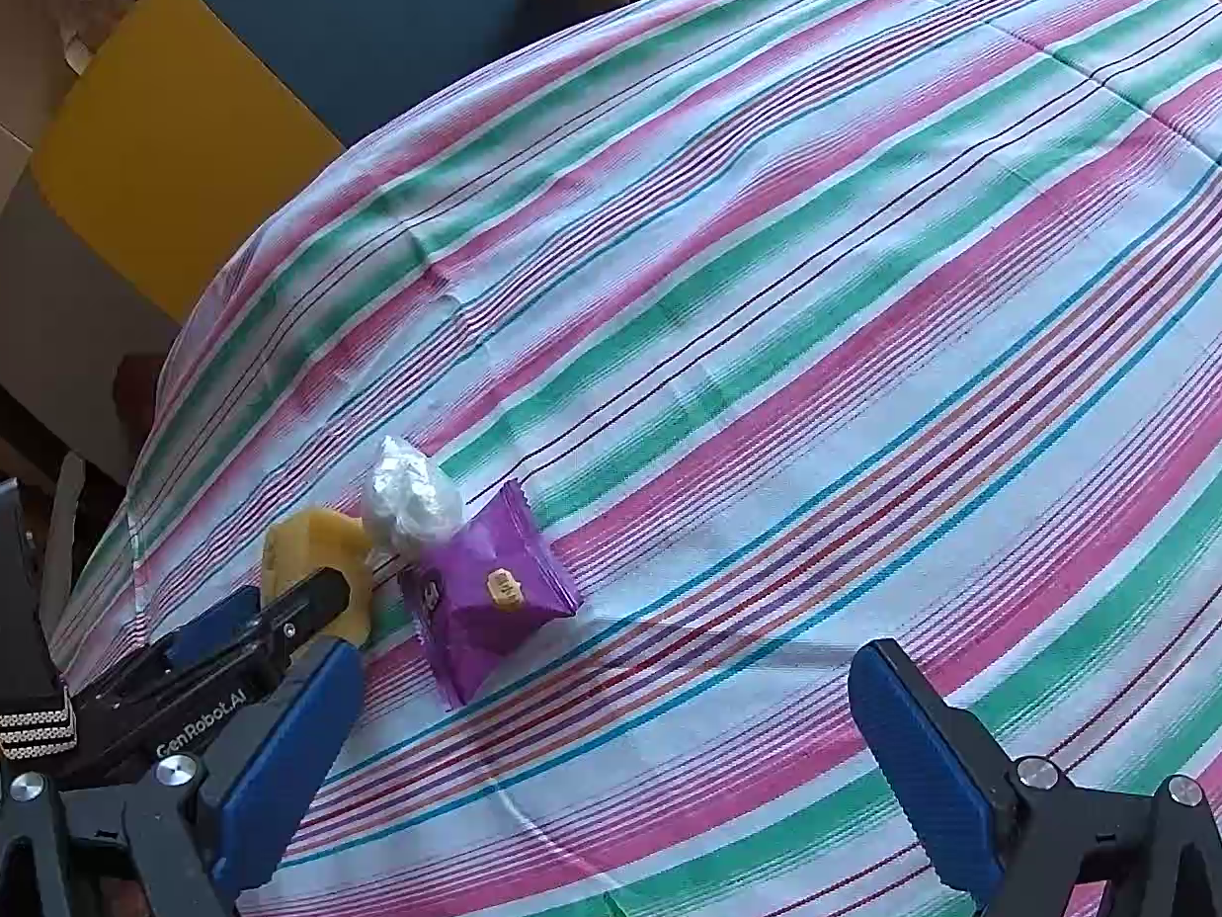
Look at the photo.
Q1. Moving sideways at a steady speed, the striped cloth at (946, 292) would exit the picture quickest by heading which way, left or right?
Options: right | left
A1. right

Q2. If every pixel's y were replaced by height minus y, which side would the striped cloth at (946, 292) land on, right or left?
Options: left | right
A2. right

